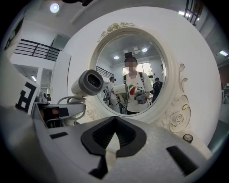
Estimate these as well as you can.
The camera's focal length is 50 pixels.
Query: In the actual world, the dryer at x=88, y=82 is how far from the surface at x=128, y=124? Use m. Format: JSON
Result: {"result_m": 0.118}
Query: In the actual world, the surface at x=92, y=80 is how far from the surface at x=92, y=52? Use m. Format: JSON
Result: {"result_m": 0.367}
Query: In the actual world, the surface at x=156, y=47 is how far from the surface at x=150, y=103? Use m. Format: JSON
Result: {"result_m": 0.287}
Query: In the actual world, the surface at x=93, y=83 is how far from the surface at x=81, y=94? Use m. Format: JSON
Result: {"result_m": 0.047}
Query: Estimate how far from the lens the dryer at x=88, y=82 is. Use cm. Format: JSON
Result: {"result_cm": 11.9}
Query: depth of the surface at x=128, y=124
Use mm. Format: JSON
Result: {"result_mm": 73}
